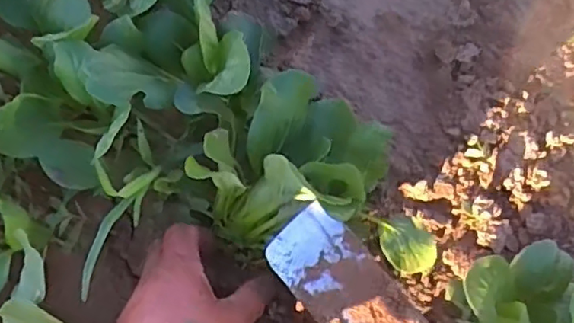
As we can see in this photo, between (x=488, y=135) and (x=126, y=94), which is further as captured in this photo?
(x=488, y=135)

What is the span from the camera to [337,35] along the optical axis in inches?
19.42

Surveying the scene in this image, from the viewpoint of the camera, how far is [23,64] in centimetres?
41.1

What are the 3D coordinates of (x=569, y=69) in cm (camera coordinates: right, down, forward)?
(22.8, -7.4, 48.1)

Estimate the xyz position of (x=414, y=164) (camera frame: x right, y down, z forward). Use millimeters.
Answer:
(100, 2, 468)

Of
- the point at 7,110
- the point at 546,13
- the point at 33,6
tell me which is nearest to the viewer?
the point at 7,110

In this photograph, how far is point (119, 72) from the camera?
15.04 inches

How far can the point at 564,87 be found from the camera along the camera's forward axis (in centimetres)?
47.6

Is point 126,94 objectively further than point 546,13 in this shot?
No

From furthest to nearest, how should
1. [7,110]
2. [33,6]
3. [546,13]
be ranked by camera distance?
[546,13]
[33,6]
[7,110]

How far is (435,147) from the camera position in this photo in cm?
47.2

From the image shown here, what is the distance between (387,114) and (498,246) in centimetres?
13.2

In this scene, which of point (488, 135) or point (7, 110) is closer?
point (7, 110)

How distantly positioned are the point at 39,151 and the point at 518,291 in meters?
0.330

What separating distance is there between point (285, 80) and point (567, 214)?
0.238 metres

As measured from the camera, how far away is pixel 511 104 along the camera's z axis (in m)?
0.473

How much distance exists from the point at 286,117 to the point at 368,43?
13.3 centimetres

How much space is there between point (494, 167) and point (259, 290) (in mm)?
201

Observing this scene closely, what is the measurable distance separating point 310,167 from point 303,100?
0.062 metres

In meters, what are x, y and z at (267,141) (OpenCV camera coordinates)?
(-0.013, -0.013, 0.395)

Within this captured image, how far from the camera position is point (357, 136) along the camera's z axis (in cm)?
40.9

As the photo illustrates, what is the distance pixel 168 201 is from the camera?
0.468 m

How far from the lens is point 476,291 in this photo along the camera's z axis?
1.154 feet
